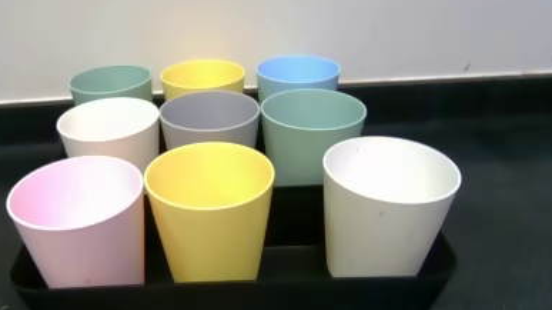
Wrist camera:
1. To keep a tool well away from the pink cup near (74, 202), on which side of the white cup near (392, 180) should it wait, left or right in the image?
right
2. If I pad the canvas so the pink cup near (74, 202) ends up centred, which side needs no padding, left or right?
right
3. Is the white cup near (392, 180) closer to the image's right edge than to its left edge?
yes
